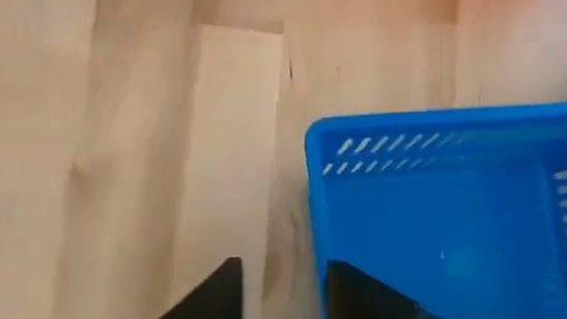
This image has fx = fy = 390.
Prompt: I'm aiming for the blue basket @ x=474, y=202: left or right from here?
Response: Right

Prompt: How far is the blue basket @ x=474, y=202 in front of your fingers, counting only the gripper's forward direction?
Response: Around 3.2 in

